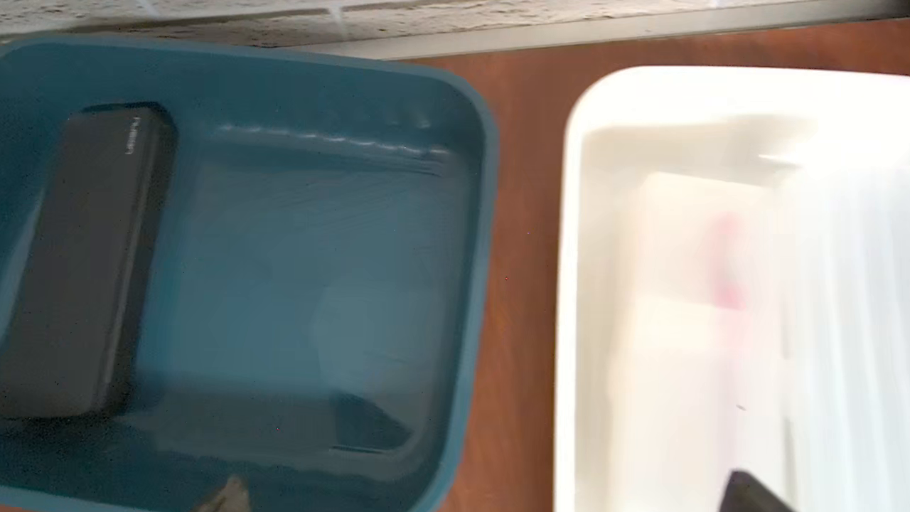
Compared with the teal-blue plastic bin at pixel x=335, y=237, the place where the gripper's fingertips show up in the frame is lower.
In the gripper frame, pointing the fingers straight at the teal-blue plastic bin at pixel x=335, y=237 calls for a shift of 108mm left and 76mm down.
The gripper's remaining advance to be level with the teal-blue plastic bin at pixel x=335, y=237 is 233mm.
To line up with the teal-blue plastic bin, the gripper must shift left.
